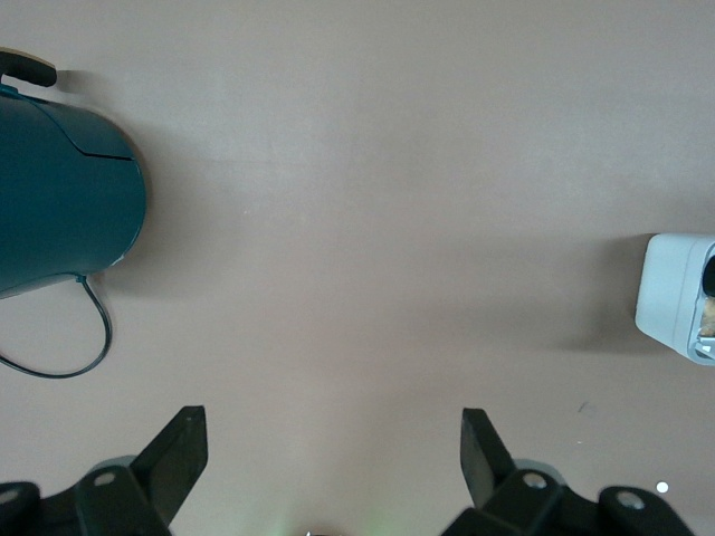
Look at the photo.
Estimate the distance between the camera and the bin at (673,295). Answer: About 20.6 inches from the camera.
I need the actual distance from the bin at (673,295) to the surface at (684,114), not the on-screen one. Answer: Best guess: 9.6 inches.
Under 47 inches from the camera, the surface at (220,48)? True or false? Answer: true
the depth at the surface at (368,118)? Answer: 22.7 inches.
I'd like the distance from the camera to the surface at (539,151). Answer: 22.8 inches, roughly.
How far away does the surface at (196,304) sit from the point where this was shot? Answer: Roughly 24.9 inches from the viewpoint.
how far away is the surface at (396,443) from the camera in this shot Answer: It's roughly 26.2 inches from the lens.
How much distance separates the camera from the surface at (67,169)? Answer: The camera is 18.5 inches from the surface at (67,169).
